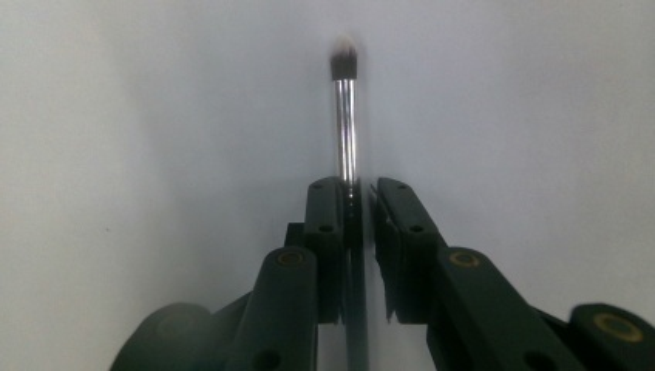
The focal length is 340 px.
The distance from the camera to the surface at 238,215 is 11 centimetres.
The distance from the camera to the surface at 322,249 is 7 centimetres.
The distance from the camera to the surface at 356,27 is 10 centimetres.
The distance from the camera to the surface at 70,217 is 11 centimetres.
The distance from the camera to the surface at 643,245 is 11 centimetres.
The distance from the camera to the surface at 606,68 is 10 centimetres.
